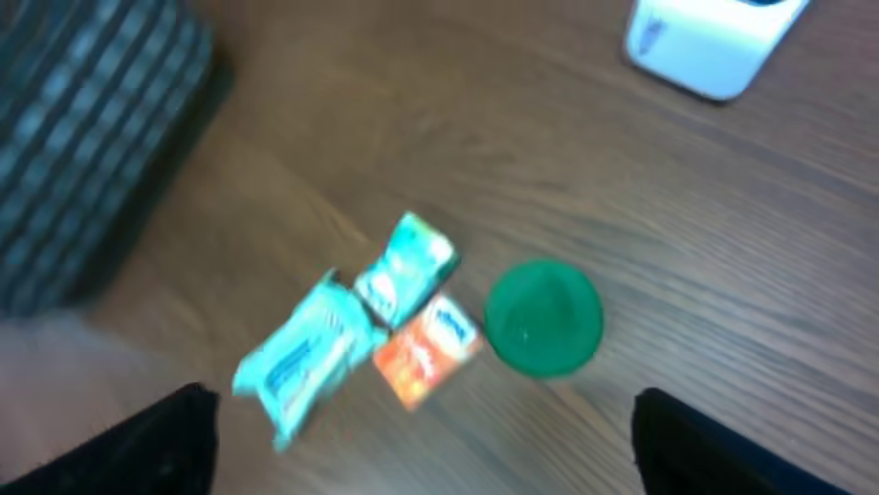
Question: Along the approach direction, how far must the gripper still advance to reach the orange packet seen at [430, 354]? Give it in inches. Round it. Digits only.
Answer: 7

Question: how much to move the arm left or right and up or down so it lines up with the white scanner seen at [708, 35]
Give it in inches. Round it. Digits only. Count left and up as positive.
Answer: (-7, +3)

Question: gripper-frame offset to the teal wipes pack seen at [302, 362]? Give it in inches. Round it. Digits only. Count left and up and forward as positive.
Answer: (+4, -6, +8)

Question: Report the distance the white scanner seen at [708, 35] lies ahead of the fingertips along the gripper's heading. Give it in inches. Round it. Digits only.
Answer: 10

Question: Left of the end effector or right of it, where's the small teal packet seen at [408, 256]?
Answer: left

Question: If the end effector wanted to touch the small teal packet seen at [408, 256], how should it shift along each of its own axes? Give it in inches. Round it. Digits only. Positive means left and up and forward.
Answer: (+1, -3, +9)

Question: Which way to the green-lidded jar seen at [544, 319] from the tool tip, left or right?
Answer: right

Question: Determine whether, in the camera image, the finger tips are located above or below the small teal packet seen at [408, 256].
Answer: below

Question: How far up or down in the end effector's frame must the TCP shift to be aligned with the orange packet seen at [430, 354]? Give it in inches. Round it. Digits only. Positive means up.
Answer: -5

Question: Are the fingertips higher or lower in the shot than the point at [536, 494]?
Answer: higher

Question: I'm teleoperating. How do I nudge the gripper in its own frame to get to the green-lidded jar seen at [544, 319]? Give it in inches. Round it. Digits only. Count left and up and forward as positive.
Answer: (-2, -3, +5)

